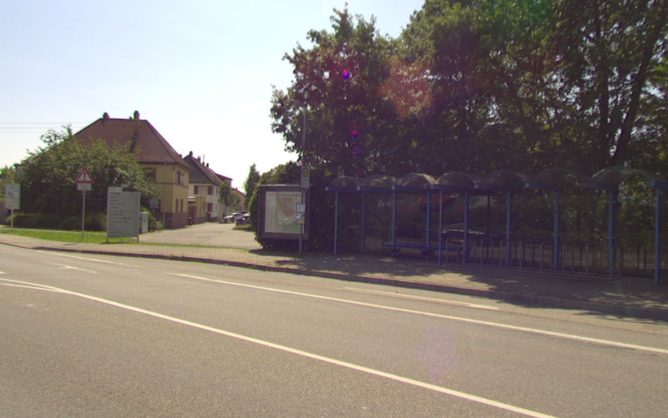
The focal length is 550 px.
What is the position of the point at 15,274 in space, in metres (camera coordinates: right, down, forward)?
(-7.59, 1.52, 13.44)

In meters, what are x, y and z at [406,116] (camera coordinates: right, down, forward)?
(2.98, -3.66, 22.15)

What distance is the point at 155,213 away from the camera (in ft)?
192

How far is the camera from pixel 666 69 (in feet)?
54.1

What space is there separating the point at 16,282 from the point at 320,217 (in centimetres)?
1096

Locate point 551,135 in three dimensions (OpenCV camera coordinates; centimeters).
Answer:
(636, -209, 1558)

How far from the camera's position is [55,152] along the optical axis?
50.1 m

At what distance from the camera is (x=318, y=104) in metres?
20.5

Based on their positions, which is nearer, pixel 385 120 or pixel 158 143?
pixel 385 120

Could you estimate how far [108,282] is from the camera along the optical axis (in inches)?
484

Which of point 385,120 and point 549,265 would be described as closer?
point 549,265

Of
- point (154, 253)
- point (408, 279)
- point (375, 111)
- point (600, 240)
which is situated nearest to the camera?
point (408, 279)

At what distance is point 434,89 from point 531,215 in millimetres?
5650

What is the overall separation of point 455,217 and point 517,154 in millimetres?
3926

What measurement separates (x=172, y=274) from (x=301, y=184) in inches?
296

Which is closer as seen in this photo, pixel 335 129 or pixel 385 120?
pixel 335 129

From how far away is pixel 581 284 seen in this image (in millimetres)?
12557

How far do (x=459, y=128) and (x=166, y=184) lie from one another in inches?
1759

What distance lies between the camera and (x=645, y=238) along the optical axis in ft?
48.2

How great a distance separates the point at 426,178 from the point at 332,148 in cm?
397

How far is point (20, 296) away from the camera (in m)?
9.65

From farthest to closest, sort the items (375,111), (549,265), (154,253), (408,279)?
(375,111) > (154,253) > (549,265) > (408,279)

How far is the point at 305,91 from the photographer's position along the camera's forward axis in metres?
20.2
